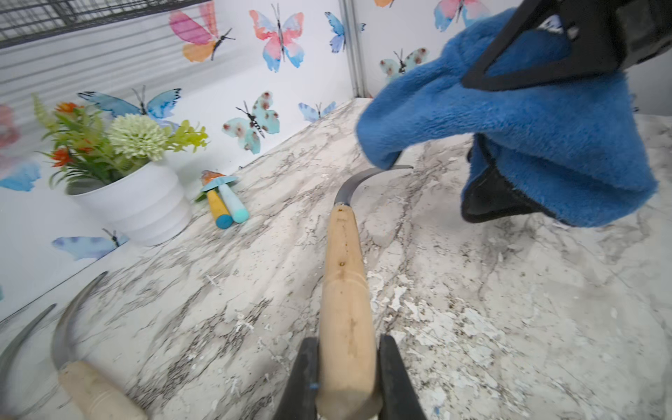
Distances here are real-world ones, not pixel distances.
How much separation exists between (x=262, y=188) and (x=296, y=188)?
71 millimetres

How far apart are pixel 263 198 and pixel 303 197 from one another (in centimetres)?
7.9

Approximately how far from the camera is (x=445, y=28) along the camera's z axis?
54.1 cm

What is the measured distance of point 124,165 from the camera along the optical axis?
317 mm

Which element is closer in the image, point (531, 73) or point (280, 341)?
point (531, 73)

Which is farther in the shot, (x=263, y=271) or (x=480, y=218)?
(x=263, y=271)

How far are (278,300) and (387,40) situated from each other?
667 millimetres

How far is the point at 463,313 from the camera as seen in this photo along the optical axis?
0.215 m

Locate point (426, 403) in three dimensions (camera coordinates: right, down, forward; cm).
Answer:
(6.4, 13.2, 17.5)

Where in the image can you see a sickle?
(343, 273)

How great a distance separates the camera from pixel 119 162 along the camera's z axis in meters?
0.313

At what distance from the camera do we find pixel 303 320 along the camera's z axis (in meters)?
0.240

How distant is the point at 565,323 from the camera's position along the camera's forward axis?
0.635 ft

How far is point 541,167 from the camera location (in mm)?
155

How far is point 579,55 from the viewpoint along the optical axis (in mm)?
117

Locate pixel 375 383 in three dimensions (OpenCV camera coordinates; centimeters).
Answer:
(1.1, 4.8, 7.1)

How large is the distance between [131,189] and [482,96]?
1.338 feet

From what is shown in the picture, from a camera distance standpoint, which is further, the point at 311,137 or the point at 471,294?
the point at 311,137
